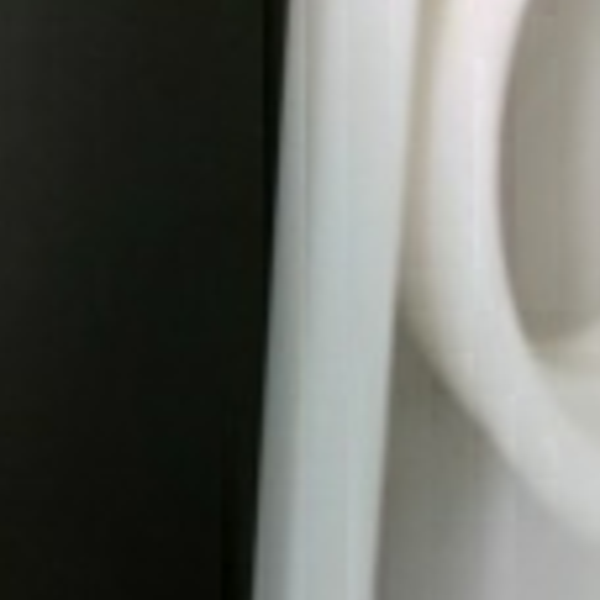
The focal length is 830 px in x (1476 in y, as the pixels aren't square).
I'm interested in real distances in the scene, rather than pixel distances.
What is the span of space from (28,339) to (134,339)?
0.040 feet

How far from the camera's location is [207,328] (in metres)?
0.097

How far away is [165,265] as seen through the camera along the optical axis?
0.312 feet

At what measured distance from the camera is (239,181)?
96 millimetres

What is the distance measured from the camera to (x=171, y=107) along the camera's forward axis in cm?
9.4

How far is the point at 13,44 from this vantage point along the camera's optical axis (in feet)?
0.299

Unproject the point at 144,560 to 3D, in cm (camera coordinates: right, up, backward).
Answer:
(-1.8, -1.8, -9.8)

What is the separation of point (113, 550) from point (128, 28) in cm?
3.4

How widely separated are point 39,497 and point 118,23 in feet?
0.106

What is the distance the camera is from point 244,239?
97 mm

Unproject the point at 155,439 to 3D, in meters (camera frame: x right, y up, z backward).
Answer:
(-0.017, -0.009, -0.097)

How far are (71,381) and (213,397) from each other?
0.055 feet

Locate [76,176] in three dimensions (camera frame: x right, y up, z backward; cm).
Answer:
(-2.5, 0.8, -9.3)

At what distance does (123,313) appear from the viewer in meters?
0.095

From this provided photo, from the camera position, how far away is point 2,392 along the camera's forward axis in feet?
0.308

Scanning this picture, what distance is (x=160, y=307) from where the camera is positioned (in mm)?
95
